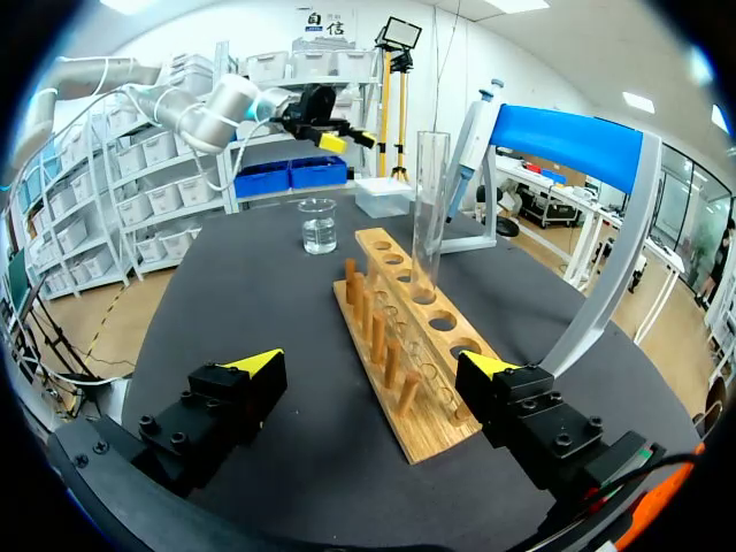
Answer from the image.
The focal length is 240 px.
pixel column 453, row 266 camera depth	39 cm
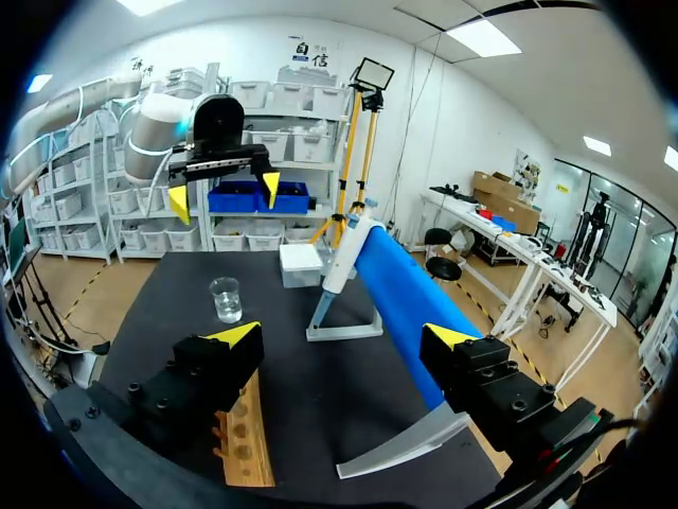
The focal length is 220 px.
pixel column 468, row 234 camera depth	271 cm
